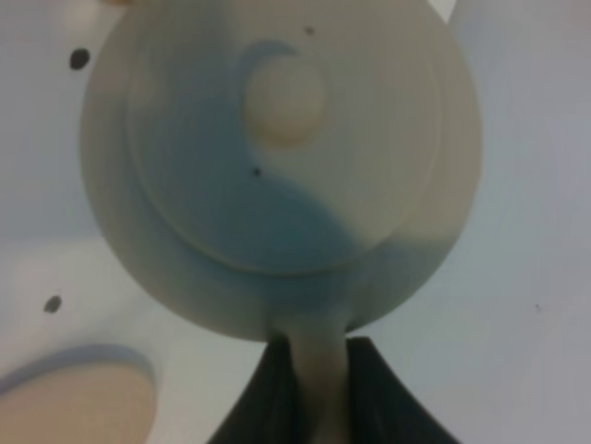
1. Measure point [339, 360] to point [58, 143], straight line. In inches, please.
5.3 in
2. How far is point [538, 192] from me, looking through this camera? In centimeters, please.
Somewhere near 35.1 cm.
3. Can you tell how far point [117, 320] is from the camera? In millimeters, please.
Estimated at 257 mm.
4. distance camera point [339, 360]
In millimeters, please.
Depth: 105 mm.
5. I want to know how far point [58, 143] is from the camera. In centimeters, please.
Roughly 19.2 cm from the viewpoint.
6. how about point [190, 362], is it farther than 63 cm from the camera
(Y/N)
N.
